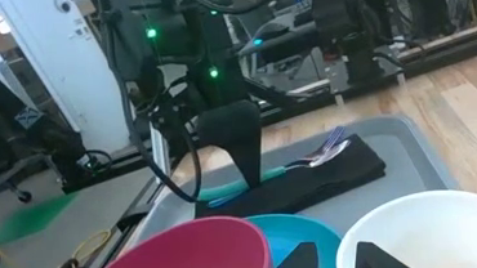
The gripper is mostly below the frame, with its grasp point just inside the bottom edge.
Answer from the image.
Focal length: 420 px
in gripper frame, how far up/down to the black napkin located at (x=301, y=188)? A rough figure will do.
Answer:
Go 12 cm down.
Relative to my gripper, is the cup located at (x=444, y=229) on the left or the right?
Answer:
I'd say right.
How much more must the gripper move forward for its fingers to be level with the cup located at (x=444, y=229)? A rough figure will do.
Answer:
Roughly 12 cm ahead of the tips.
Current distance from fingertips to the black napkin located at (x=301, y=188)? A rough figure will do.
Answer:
It measures 37 cm.
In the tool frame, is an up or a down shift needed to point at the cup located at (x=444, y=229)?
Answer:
Go down.
